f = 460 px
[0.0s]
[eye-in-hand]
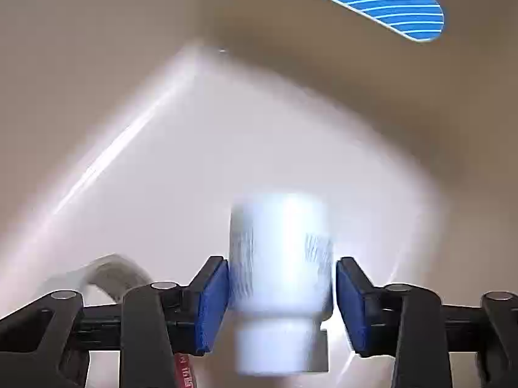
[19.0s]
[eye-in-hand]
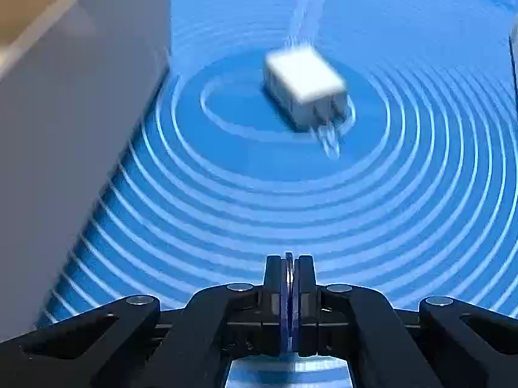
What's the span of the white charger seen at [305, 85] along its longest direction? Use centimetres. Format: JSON {"result_cm": 6.0}
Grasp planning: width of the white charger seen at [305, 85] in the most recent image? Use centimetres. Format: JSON {"result_cm": 4.3}
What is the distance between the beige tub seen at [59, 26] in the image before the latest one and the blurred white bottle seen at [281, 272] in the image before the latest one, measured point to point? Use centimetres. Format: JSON {"result_cm": 14.1}
